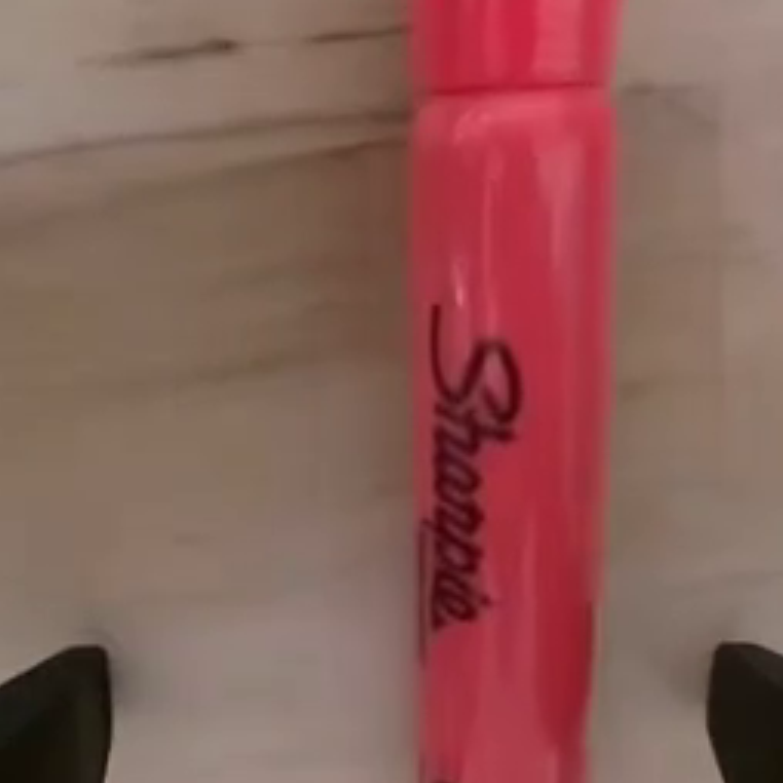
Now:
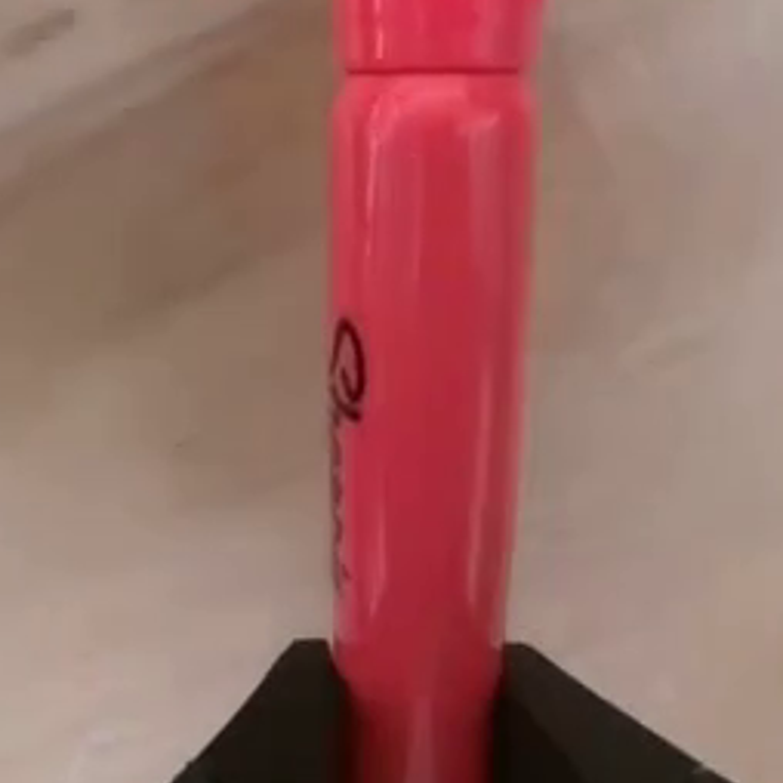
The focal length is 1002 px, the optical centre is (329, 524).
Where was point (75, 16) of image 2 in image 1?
[230, 46]
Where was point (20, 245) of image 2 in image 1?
[86, 263]
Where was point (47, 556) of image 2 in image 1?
[2, 599]
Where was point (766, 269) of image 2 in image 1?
out of view
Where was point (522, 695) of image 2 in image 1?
on the gripper
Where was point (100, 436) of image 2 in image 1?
[104, 490]
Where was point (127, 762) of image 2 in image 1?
out of view
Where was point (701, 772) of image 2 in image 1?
on the gripper
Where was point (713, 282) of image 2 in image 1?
out of view
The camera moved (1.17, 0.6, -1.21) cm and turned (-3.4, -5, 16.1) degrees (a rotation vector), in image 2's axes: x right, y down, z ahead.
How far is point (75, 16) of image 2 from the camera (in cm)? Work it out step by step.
Same point in image 1: (230, 46)
Lens distortion: small
With the camera's turn undone = (230, 46) rotated by (3.4, 5, -16.1) degrees = (176, 13)
Shift in x = 176 - 75 = 101 px
Pixels from centre = 176 - 329 = -153 px
Depth = (focal length · move right - pixels from centre · move ahead) / shift = (1002 · 1.17 - (-153) · (-1.21)) / 101 = (1172.34 - 185.13) / 101 = 987.21 / 101 = 9.8 cm
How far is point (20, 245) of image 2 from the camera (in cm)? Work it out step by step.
Same point in image 1: (86, 263)
Lens distortion: small
With the camera's turn undone = (86, 263) rotated by (3.4, 5, -16.1) degrees = (103, 271)
Shift in x = 103 - 20 = 83 px
Pixels from centre = 103 - 329 = -226 px
Depth = (focal length · move right - pixels from centre · move ahead) / shift = (1002 · 1.17 - (-226) · (-1.21)) / 83 = (1172.34 - 273.46) / 83 = 898.88 / 83 = 10.8 cm
